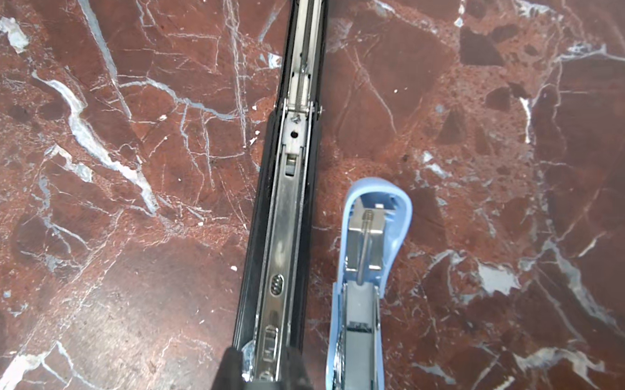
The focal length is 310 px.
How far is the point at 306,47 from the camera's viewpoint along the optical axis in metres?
0.178

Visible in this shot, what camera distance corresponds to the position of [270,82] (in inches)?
7.78

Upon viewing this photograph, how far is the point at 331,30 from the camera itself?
0.209 meters

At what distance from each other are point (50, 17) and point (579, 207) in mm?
349

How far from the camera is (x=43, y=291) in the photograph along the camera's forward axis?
0.521 feet

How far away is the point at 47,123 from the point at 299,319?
0.192m

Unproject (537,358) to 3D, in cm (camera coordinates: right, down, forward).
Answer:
(11.2, 7.7, 18.7)

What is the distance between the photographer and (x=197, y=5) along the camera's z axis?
20.2 centimetres

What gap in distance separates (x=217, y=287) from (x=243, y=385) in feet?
0.328

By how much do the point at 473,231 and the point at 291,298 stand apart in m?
0.113

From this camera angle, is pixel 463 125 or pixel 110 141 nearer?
pixel 110 141

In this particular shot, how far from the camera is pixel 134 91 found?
7.32 inches

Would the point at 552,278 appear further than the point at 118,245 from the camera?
Yes

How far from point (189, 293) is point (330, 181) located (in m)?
0.101

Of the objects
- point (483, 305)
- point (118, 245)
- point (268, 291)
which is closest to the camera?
point (268, 291)

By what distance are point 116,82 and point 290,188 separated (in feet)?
0.445

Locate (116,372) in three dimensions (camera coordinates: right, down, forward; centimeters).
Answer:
(-10.6, 9.0, 15.8)

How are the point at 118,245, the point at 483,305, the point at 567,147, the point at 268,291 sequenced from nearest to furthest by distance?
1. the point at 268,291
2. the point at 118,245
3. the point at 483,305
4. the point at 567,147

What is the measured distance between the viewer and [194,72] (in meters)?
0.193

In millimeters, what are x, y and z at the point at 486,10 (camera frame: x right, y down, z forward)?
(109, -113, 224)

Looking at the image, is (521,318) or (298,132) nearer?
(298,132)

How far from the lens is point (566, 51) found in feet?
0.733

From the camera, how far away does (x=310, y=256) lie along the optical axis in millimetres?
180
